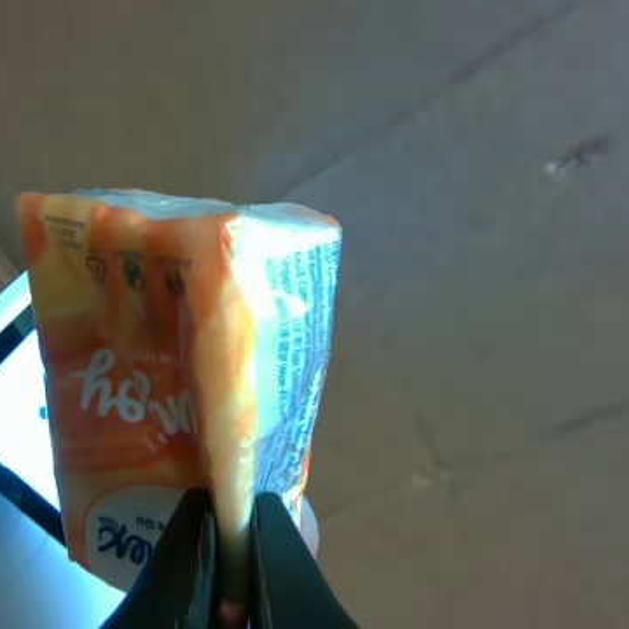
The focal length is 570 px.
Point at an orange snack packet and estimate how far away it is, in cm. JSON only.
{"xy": [184, 285], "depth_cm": 7.9}
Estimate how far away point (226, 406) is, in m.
0.080
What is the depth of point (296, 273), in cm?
8.8
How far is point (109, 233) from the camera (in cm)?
8.6
